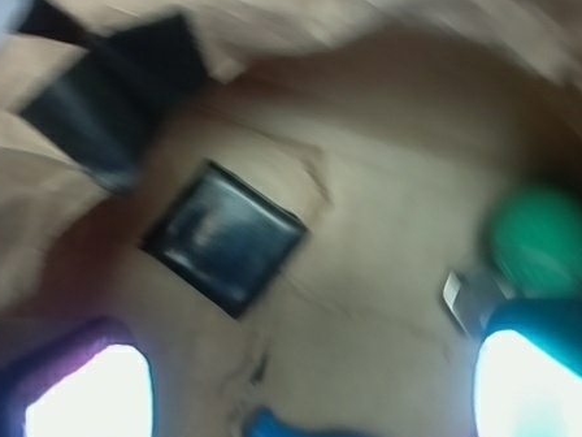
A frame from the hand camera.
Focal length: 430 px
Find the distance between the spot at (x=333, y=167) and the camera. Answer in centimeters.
18.1 centimeters
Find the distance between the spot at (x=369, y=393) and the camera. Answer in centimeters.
18.6 centimeters
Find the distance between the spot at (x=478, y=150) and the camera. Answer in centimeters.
17.6 centimeters
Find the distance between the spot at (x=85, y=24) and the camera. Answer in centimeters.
7.6 centimeters
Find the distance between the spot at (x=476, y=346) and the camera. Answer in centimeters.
18.6 centimeters
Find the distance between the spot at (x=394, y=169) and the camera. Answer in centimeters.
18.2 centimeters
